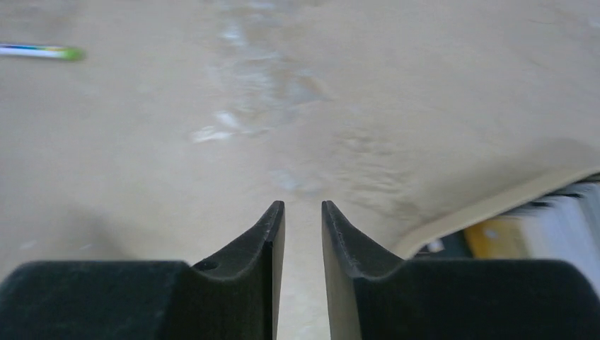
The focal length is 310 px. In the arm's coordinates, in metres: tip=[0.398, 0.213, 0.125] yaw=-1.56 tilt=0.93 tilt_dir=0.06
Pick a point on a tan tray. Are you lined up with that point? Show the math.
Tan tray: at (521, 194)
Going straight down, the gripper lands at: (313, 197)
Error right in the picture ≈ 0.160 m
Error up in the picture ≈ 0.003 m
Picture right, in the arm's axes = (cos(yaw), sin(yaw)) = (cos(-1.56), sin(-1.56)) = (0.011, -1.000)
Picture up, in the arm's axes = (-sin(yaw), cos(yaw)) = (1.000, 0.011)
Move = error right × picture right + error up × picture up = 0.160 × (0.011, -1.000) + 0.003 × (1.000, 0.011) = (0.005, -0.160) m
Goal = tip + move = (0.398, 0.213) + (0.005, -0.160) = (0.403, 0.053) m
Length of the move = √(0.005² + (-0.160)²) = 0.160 m
Lined up (within 0.02 m)? 0.160 ≥ 0.02, so no
